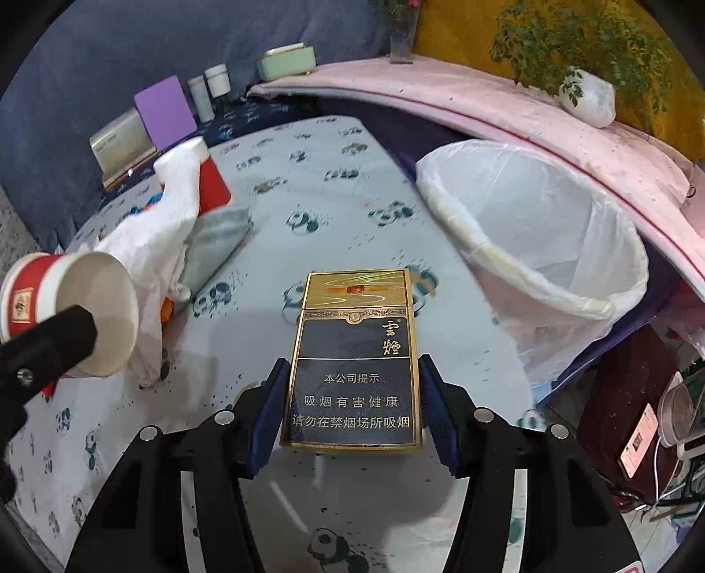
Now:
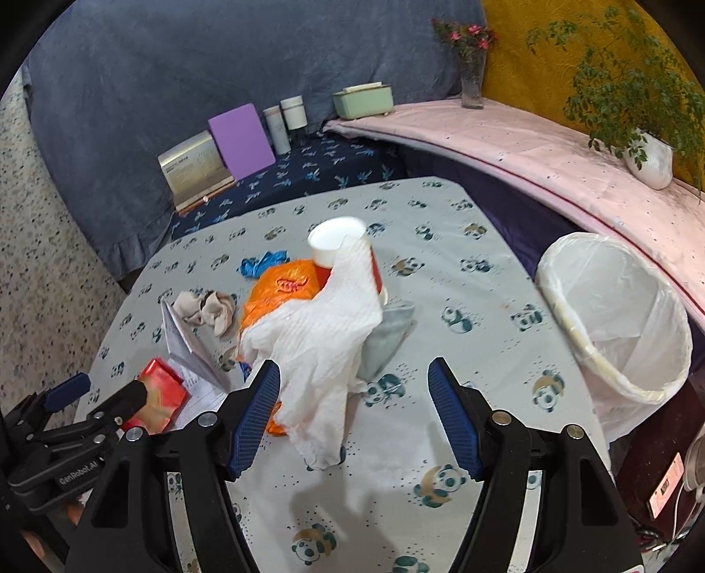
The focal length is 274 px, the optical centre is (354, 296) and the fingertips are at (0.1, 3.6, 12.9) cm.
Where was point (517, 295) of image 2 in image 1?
[383, 194]
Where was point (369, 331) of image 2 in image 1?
[183, 228]
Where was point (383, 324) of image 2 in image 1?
[209, 227]
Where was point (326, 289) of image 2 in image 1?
[160, 201]
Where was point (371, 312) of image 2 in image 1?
[187, 210]
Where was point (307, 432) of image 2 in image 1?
[138, 347]
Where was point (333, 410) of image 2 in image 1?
[149, 314]
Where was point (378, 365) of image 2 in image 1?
[209, 273]
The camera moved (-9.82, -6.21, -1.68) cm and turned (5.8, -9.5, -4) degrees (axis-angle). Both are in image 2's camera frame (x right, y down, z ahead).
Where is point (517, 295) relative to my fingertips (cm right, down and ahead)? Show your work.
In image 1: (383, 194)
Lens distortion: too large to triangulate
Depth: about 24.7 cm
Right of the camera: about 16.9 cm
Down from the camera: about -0.1 cm
From the fingertips = (right, down, depth) - fingertips = (16.9, -0.1, 24.7) - (0.1, 3.6, 12.9) = (16.8, -3.7, 11.8) cm
Would closing now pinch that exact spot? no
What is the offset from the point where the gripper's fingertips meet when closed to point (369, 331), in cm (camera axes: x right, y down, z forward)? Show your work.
In image 1: (183, 228)
Lens distortion: too large to triangulate
Depth: about 19.1 cm
Right of the camera = (x - centre x) * depth / focal length = (369 - 354) * 19.1 / 274 = 1.0 cm
Down from the camera = (y - centre y) * depth / focal length = (331 - 296) * 19.1 / 274 = 2.4 cm
From the fingertips = (right, down, depth) - fingertips = (1.0, 2.4, 19.1) - (0.1, 3.6, 12.9) = (0.9, -1.2, 6.2) cm
Would closing now pinch that exact spot? no
